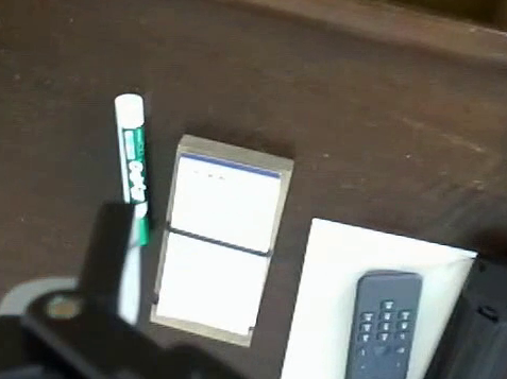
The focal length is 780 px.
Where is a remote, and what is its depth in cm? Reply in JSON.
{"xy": [387, 288], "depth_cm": 54.5}
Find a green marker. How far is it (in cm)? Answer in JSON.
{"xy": [128, 102], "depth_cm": 53.9}
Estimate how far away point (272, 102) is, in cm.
52.6
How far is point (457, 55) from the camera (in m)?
0.466
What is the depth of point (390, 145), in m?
0.520
